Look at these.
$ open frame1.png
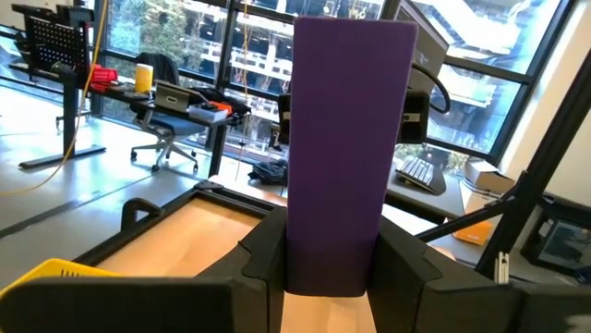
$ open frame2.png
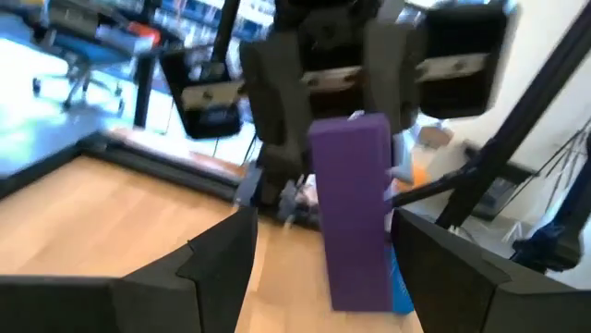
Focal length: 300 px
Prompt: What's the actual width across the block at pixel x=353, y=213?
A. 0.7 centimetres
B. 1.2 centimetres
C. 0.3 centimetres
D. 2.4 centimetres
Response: D

